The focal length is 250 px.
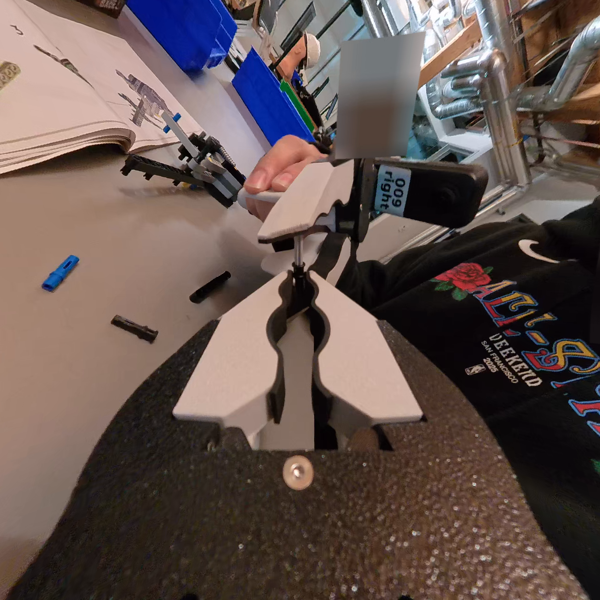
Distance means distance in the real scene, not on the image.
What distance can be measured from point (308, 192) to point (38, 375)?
148 mm

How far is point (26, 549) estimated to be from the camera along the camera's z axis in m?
0.09

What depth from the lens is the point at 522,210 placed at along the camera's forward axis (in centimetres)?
321.5

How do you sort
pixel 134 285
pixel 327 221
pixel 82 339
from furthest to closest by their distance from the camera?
1. pixel 327 221
2. pixel 134 285
3. pixel 82 339

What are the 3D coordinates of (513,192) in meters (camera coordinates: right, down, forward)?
(2.799, -1.417, 3.303)

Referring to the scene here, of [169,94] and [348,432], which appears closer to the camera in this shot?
[348,432]

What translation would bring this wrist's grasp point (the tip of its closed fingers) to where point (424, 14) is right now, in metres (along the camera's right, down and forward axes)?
(1.874, -4.276, 3.635)

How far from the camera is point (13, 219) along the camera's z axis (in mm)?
129

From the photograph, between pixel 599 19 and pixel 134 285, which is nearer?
pixel 134 285

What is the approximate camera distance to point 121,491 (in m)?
0.05

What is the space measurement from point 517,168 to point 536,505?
431.4 centimetres

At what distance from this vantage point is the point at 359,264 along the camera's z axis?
0.41 m

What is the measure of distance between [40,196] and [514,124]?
4239 mm

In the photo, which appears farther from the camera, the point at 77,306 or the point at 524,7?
the point at 524,7

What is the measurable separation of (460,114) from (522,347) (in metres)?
4.94

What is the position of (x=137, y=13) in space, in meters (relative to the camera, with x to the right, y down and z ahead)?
(-0.250, -0.440, 0.387)

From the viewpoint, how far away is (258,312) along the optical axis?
101mm

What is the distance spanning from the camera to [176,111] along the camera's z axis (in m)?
0.34

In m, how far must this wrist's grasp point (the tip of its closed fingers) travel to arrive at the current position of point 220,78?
0.77

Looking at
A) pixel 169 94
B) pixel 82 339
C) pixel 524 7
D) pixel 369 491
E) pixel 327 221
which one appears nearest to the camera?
pixel 369 491

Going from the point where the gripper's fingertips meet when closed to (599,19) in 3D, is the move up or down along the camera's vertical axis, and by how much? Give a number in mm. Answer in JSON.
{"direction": "up", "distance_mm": 1969}

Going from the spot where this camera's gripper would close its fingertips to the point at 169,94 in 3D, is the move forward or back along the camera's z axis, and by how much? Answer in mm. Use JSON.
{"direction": "forward", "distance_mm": 191}

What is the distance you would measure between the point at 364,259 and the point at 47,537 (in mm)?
4394

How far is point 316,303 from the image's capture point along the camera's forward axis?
0.11m

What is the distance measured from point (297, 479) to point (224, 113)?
2.068 feet

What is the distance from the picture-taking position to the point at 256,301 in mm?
107

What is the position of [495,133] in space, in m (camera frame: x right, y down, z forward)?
(2.388, -2.037, 3.075)
